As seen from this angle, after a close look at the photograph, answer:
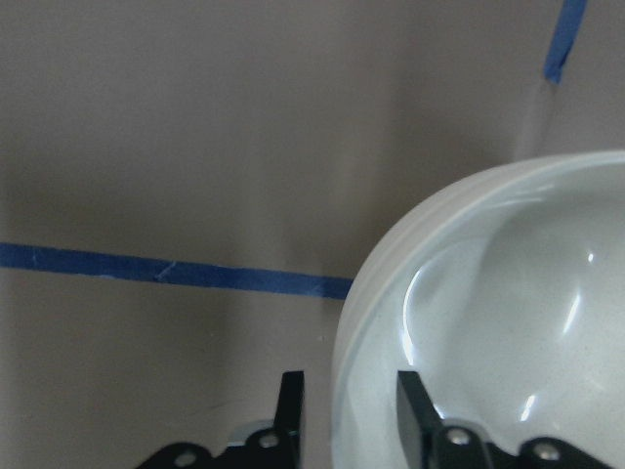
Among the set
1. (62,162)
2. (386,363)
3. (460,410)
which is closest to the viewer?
(460,410)

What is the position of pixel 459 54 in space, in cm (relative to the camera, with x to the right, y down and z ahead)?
(5.5, -6.9, 17.1)

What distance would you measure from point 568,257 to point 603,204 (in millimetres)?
27

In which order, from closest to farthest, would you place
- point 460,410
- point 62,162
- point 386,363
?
point 460,410 < point 62,162 < point 386,363

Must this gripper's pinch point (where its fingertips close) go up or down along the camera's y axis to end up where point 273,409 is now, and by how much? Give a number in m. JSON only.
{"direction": "down", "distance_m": 0.021}

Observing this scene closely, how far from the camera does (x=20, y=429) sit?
7.56 inches

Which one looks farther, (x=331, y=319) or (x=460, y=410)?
(x=331, y=319)

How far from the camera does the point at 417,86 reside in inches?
6.80

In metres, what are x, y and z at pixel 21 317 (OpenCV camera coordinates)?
(-0.115, 0.032, 0.177)

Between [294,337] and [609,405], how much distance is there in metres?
0.15

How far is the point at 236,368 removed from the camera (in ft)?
0.65

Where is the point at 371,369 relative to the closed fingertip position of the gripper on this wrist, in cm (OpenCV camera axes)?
(1.0, -0.4, 2.1)

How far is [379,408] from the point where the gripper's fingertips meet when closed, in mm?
26

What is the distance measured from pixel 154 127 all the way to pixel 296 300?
0.289ft

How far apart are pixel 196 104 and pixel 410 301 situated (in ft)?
0.38

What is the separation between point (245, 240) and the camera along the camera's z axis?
0.18 m

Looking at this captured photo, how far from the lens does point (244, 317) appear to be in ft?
0.63

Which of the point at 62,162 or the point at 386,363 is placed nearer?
the point at 62,162

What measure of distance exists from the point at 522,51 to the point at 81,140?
168 mm

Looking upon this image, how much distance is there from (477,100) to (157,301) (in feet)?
0.49

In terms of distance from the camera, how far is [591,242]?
19.2 cm

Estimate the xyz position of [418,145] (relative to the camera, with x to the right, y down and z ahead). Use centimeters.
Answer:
(4.1, -3.6, 18.0)

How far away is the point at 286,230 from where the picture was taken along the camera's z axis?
7.19 inches

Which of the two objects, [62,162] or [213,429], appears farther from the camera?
[213,429]

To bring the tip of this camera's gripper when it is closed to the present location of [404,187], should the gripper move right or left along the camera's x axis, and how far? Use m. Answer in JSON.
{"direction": "right", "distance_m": 0.024}

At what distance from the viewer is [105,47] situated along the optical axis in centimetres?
15.3

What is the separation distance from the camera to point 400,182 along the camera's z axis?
18.3cm
